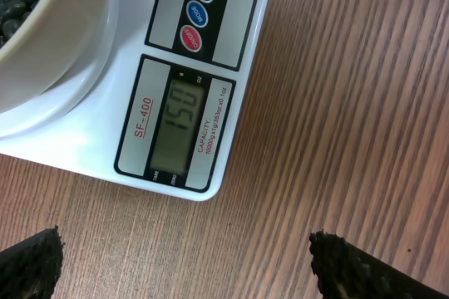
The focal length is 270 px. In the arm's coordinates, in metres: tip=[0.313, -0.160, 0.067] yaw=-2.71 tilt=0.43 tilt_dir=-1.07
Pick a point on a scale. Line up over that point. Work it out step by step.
Scale: pixel (129, 124)
Going straight down, the gripper lands at: (195, 205)
Gap right in the image ≈ -0.037 m
Gap up in the image ≈ 0.046 m
Image right, in the arm's axes = (cos(yaw), sin(yaw)) = (cos(-2.71), sin(-2.71)) = (-0.908, -0.418)
Image up, in the arm's axes = (-sin(yaw), cos(yaw)) = (0.418, -0.908)
Move = gap right * image right + gap up * image up = -0.037 * (-0.908, -0.418) + 0.046 * (0.418, -0.908) = (0.053, -0.026) m
Goal = tip + move = (0.313, -0.160) + (0.053, -0.026) = (0.366, -0.186) m
Distance to move = sqrt(0.053^2 + (-0.026)^2) = 0.059 m
Lined up already (within 0.02 m)? 0.059 >= 0.02, so no
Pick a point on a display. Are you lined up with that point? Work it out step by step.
Display: pixel (177, 132)
Going straight down, the gripper lands at: (195, 205)
Gap right in the image ≈ -0.010 m
Gap up in the image ≈ 0.042 m
Image right, in the arm's axes = (cos(yaw), sin(yaw)) = (cos(-2.71), sin(-2.71)) = (-0.908, -0.418)
Image up, in the arm's axes = (-sin(yaw), cos(yaw)) = (0.418, -0.908)
Move = gap right * image right + gap up * image up = -0.010 * (-0.908, -0.418) + 0.042 * (0.418, -0.908) = (0.027, -0.034) m
Goal = tip + move = (0.313, -0.160) + (0.027, -0.034) = (0.340, -0.194) m
Distance to move = sqrt(0.027^2 + (-0.034)^2) = 0.043 m
Lined up (within 0.02 m)? 0.043 >= 0.02, so no
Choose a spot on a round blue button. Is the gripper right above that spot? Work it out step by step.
Round blue button: pixel (197, 12)
Going straight down, the gripper lands at: (195, 205)
Gap right in the image ≈ 0.001 m
Gap up in the image ≈ 0.109 m
Image right, in the arm's axes = (cos(yaw), sin(yaw)) = (cos(-2.71), sin(-2.71)) = (-0.908, -0.418)
Image up, in the arm's axes = (-sin(yaw), cos(yaw)) = (0.418, -0.908)
Move = gap right * image right + gap up * image up = 0.001 * (-0.908, -0.418) + 0.109 * (0.418, -0.908) = (0.045, -0.099) m
Goal = tip + move = (0.313, -0.160) + (0.045, -0.099) = (0.358, -0.259) m
Distance to move = sqrt(0.045^2 + (-0.099)^2) = 0.109 m
Lined up (within 0.02 m)? 0.109 >= 0.02, so no
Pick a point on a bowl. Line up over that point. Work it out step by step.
Bowl: pixel (41, 50)
Going straight down, the gripper lands at: (195, 205)
Gap right in the image ≈ -0.045 m
Gap up in the image ≈ 0.063 m
Image right, in the arm's axes = (cos(yaw), sin(yaw)) = (cos(-2.71), sin(-2.71)) = (-0.908, -0.418)
Image up, in the arm's axes = (-sin(yaw), cos(yaw)) = (0.418, -0.908)
Move = gap right * image right + gap up * image up = -0.045 * (-0.908, -0.418) + 0.063 * (0.418, -0.908) = (0.067, -0.038) m
Goal = tip + move = (0.313, -0.160) + (0.067, -0.038) = (0.380, -0.198) m
Distance to move = sqrt(0.067^2 + (-0.038)^2) = 0.077 m
Lined up already (within 0.02 m)? 0.077 >= 0.02, so no
